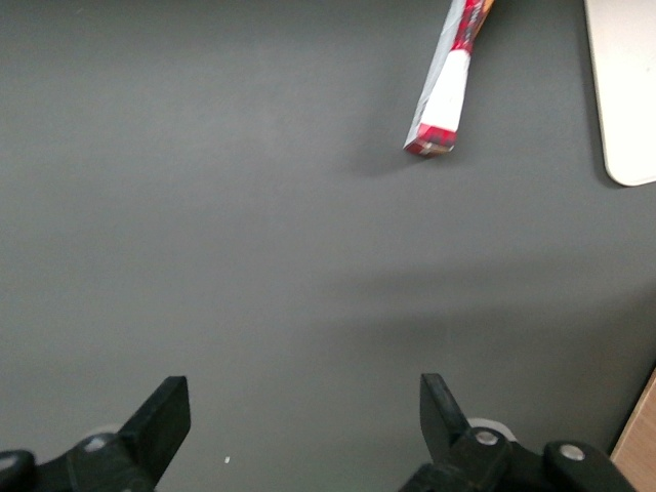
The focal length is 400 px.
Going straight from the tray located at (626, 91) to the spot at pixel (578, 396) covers 16.1 inches.
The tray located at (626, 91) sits 19.3 inches from the camera.
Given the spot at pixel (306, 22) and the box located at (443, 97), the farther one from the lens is the spot at pixel (306, 22).
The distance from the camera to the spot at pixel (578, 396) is 22.1 inches.
